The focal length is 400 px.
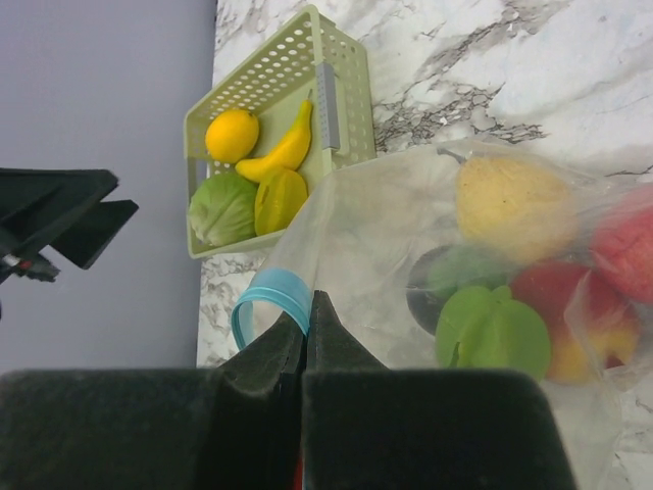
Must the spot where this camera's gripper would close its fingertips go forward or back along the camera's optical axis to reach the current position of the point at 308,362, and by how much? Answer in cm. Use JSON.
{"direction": "back", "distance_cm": 6.4}

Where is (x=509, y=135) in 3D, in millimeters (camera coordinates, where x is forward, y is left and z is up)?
(318, -144, 89)

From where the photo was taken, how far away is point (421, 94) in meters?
0.378

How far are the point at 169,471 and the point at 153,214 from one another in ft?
2.384

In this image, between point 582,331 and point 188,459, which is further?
point 582,331

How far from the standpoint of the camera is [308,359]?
0.088 meters

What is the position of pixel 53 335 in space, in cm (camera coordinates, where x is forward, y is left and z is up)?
(60.5, 42.1, -13.5)

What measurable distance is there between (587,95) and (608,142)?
0.124 ft

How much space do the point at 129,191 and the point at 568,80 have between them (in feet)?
2.064

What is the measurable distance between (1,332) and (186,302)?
0.888 ft

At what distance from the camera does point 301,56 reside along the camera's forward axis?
446 mm

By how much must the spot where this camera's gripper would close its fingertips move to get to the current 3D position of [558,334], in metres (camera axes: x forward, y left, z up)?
(0.106, -0.153, -0.036)

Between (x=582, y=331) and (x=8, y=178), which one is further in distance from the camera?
(x=8, y=178)

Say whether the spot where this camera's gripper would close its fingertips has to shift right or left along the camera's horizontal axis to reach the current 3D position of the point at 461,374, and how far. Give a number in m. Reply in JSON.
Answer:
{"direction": "right", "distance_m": 0.017}

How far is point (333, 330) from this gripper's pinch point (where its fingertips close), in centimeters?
4.6

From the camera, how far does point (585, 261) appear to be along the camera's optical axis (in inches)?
10.51

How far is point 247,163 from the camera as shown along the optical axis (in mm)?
526

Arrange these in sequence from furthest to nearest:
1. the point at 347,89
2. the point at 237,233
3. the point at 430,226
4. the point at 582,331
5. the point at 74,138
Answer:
the point at 74,138 → the point at 237,233 → the point at 347,89 → the point at 430,226 → the point at 582,331

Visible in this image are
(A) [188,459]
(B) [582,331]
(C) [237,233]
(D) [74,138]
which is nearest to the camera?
(A) [188,459]

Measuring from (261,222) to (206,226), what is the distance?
0.246 feet

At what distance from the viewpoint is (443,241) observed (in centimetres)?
34.3

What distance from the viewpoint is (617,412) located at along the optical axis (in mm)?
262

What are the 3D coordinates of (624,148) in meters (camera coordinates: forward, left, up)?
(0.262, -0.196, 0.065)

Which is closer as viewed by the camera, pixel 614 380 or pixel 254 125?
pixel 614 380

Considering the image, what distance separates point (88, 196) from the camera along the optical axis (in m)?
0.292

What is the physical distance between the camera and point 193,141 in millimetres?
581

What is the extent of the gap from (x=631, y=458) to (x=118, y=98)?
29.78 inches
